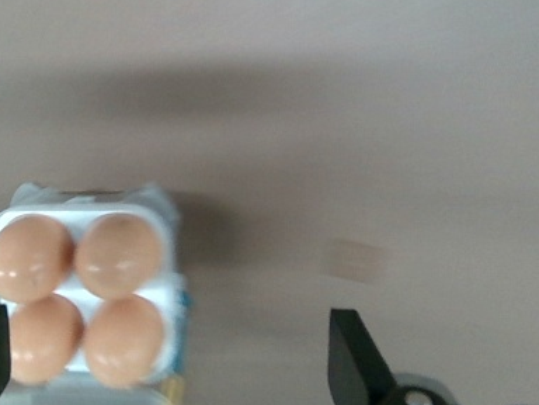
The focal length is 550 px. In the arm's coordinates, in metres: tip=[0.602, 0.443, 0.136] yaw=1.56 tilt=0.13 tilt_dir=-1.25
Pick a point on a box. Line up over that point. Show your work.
Box: at (163, 304)
Going straight down, the gripper lands at: (220, 187)
Offset right in the image ~ -0.027 m
Offset up in the image ~ -0.053 m
Image right, in the arm's axes = (cos(yaw), sin(yaw)) = (cos(1.56), sin(1.56)) = (0.011, 1.000)
Image up, in the arm's axes = (-sin(yaw), cos(yaw)) = (-1.000, 0.011)
Move = offset right * image right + offset up * image up = -0.027 * (0.011, 1.000) + (-0.053) * (-1.000, 0.011) = (0.053, -0.028) m
New position = tip + move = (0.602, 0.443) + (0.053, -0.028) = (0.655, 0.415) m
Distance to move = sqrt(0.053**2 + (-0.028)**2) = 0.060 m
Already lined up (within 0.02 m)? 0.060 >= 0.02, so no
